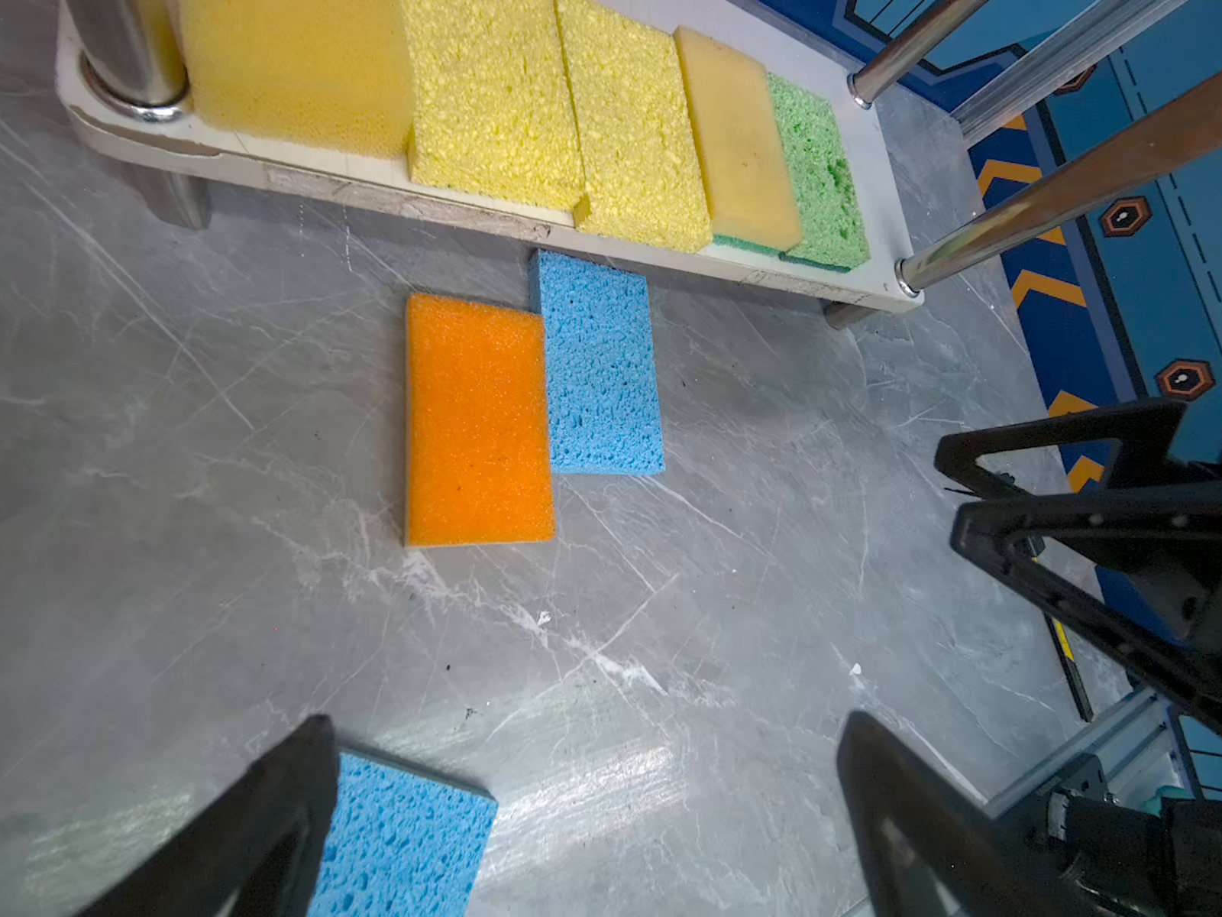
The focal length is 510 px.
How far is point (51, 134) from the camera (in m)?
0.210
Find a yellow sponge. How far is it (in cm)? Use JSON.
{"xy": [296, 71], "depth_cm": 17.3}
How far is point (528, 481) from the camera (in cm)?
25.7
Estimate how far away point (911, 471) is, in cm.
46.1
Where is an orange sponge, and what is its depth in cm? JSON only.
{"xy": [480, 485], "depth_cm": 24.4}
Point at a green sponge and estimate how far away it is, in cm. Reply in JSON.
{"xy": [835, 246], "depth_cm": 32.2}
